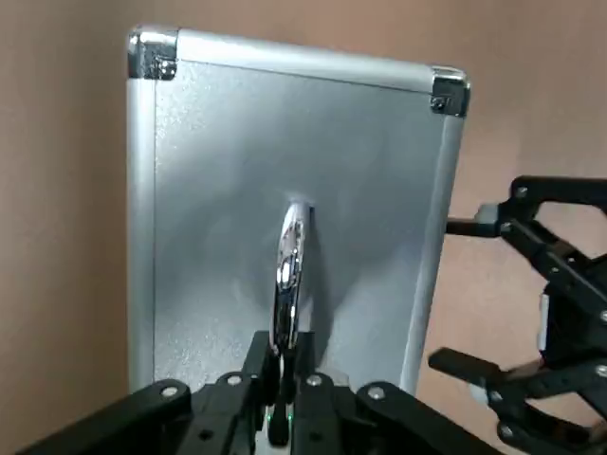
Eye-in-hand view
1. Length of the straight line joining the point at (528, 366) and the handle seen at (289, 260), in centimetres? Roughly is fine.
17 cm
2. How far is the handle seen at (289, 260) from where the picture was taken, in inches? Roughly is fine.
5 in
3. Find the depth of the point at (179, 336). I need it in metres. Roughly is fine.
0.17 m
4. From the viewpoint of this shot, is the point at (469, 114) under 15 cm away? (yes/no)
no
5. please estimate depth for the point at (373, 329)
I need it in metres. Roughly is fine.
0.18 m
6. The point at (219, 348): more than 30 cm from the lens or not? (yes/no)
no
